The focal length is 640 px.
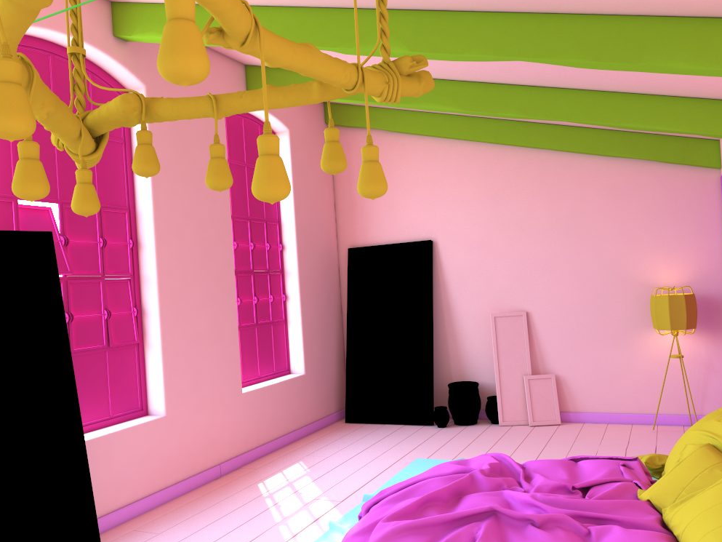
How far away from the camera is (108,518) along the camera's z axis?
15.8 ft

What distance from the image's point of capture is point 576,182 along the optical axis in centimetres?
724

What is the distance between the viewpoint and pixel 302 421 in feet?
24.4

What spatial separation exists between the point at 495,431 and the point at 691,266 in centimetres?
271

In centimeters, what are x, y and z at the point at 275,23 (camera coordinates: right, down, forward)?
(-60, -175, 458)

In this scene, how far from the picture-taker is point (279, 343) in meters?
7.53

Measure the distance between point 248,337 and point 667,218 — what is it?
183 inches

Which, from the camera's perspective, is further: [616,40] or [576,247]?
[576,247]

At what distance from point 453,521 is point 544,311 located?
173 inches

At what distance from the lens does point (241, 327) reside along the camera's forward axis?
6.88 m

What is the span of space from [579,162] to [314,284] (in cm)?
339

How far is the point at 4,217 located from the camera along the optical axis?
14.8 feet

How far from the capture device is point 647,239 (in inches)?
273

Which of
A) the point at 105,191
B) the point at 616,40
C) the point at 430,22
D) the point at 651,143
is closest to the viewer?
the point at 616,40

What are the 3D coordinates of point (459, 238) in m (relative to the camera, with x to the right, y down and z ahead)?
(1.20, -0.39, 7.83)

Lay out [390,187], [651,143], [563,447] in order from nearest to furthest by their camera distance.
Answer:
[563,447]
[651,143]
[390,187]

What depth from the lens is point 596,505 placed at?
11.4 ft

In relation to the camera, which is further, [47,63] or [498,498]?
[47,63]

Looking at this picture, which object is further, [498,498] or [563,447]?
[563,447]

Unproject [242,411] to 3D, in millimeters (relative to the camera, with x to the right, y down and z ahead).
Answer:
(-1185, 1404, 6442)

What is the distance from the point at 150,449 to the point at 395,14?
3.85 meters

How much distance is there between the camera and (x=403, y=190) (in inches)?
320

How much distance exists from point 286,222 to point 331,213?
937 millimetres
